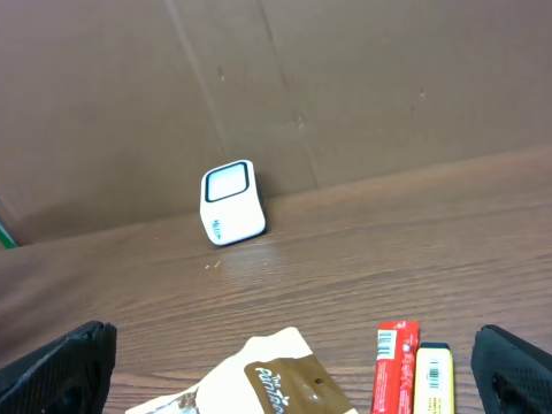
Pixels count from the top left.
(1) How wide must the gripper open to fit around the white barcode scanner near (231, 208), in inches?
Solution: approx. 3 in
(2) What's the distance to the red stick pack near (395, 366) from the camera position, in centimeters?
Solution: approx. 28 cm
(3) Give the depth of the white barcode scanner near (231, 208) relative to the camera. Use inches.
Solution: approx. 21 in
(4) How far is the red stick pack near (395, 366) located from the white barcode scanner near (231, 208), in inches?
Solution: approx. 13 in
